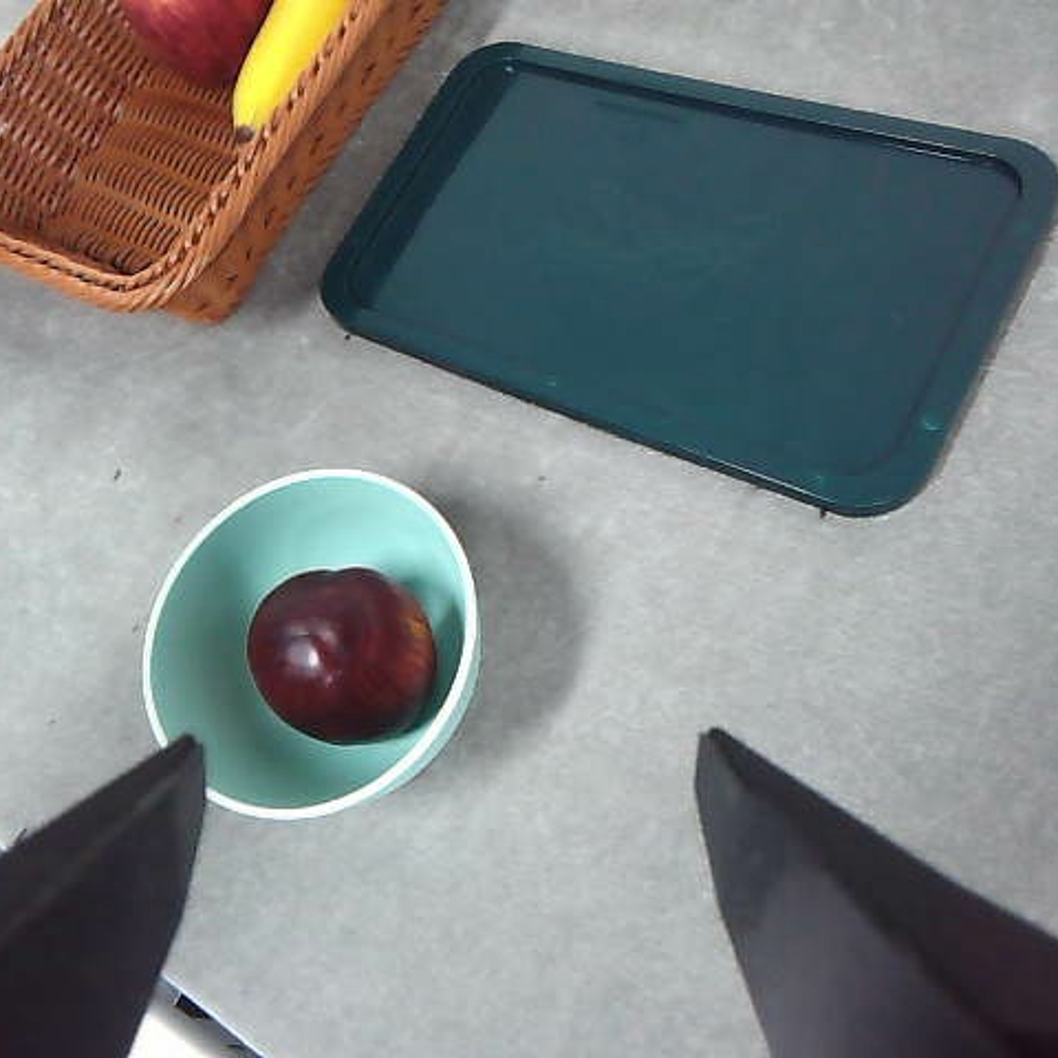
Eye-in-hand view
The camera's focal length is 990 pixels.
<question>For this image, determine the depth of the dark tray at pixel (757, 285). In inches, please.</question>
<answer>15.3 in.</answer>
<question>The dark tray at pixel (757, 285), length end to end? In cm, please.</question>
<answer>26.5 cm.</answer>
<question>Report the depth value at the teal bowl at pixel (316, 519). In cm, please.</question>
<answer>38.8 cm.</answer>
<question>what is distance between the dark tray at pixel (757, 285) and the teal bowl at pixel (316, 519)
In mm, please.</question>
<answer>195 mm.</answer>
